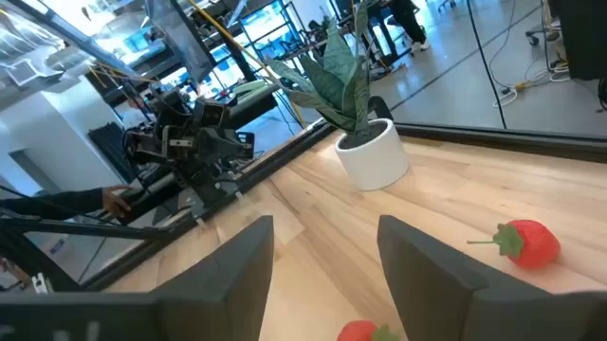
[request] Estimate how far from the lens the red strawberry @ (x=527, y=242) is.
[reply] 242 millimetres
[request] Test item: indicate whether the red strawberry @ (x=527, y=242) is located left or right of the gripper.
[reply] right
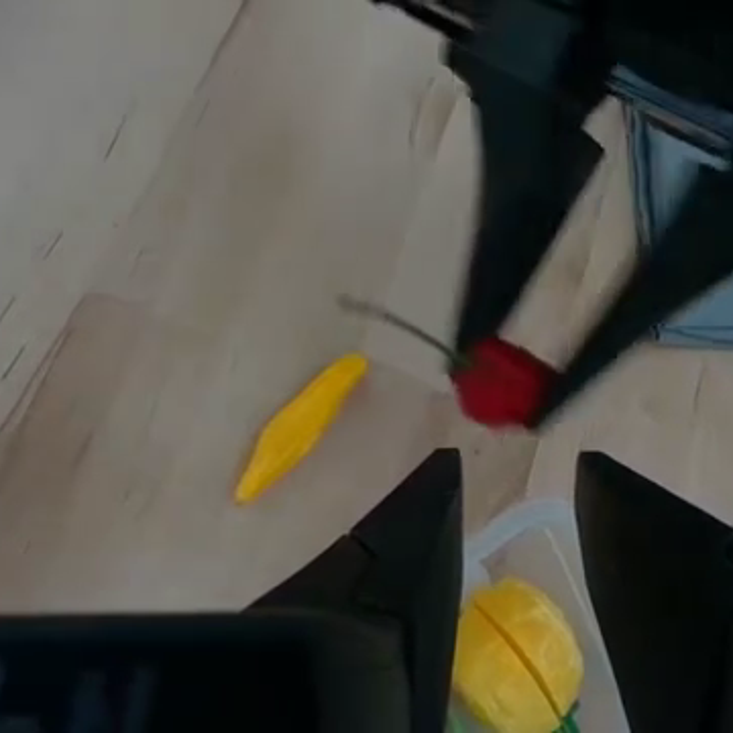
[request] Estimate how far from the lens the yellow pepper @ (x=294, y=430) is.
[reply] 228 millimetres
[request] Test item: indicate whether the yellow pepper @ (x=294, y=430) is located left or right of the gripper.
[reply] left
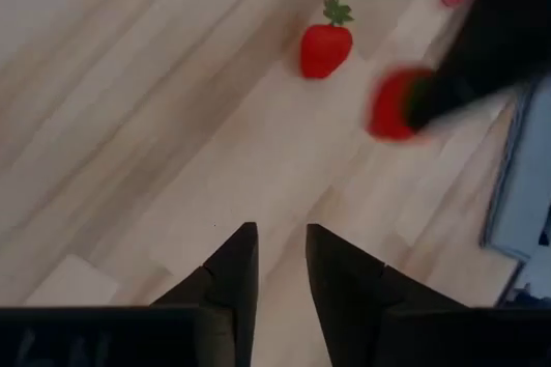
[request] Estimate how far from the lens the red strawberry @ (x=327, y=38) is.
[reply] 252 millimetres
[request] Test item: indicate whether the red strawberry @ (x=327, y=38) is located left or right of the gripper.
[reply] right
